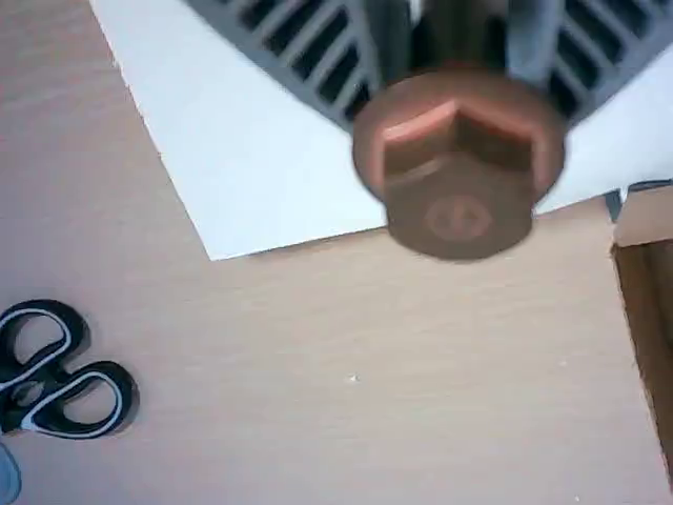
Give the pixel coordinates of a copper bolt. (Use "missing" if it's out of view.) x=457, y=163
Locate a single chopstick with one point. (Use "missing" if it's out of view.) missing
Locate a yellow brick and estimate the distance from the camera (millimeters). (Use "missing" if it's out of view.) missing
